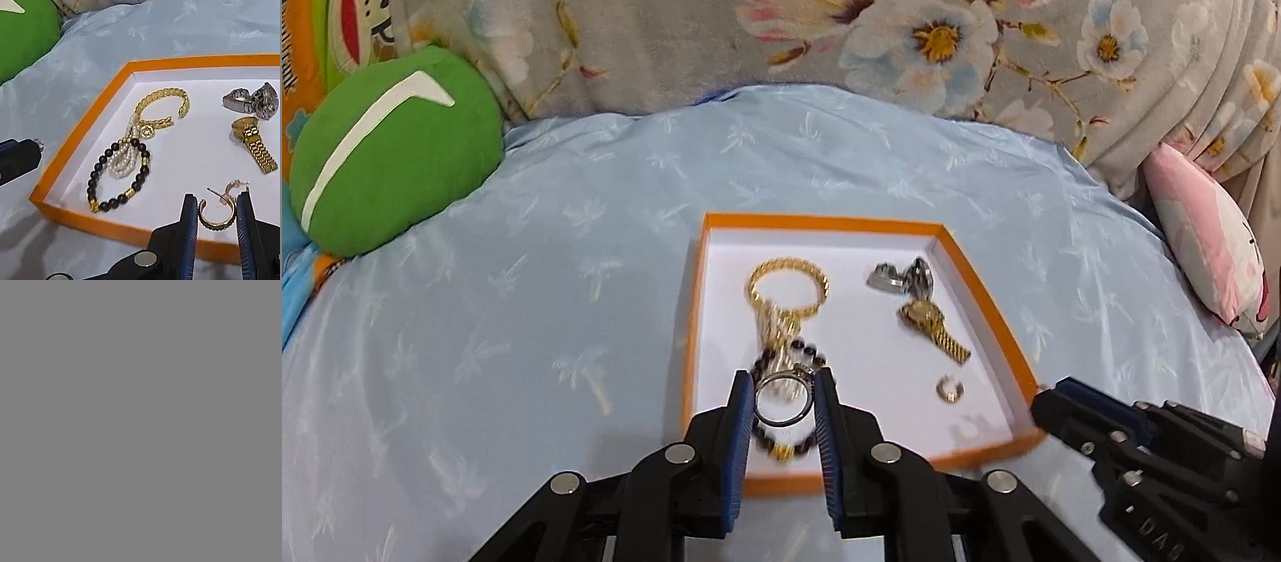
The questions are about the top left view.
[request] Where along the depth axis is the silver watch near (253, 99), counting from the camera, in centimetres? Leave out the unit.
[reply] 25
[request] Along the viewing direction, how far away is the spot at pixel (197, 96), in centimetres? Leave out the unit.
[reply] 30
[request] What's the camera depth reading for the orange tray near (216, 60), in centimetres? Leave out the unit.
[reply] 29
